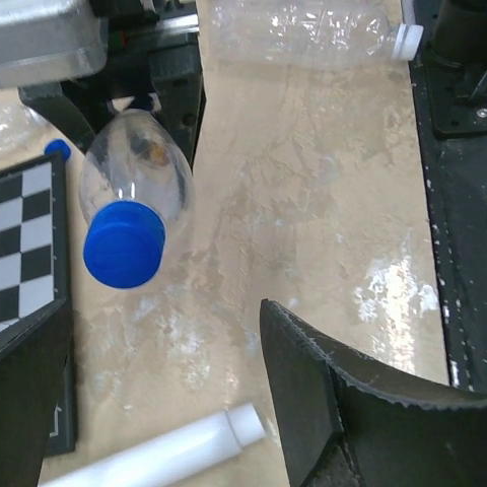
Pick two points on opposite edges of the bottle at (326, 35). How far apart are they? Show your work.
Physical span ≈ 21.2 cm
Edges: (212, 35), (421, 35)
Span in the image = 421 - 212 = 209 px
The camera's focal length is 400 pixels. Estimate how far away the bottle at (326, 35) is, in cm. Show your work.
Depth = focal length × physical span / span in the image = 400 × 21.2 / 209 = 40.6 cm
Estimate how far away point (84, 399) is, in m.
0.339
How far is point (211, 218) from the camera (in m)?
0.384
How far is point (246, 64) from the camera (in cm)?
46.1
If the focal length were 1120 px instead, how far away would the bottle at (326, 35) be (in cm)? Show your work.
Depth = focal length × physical span / span in the image = 1120 × 21.2 / 209 = 113.6 cm
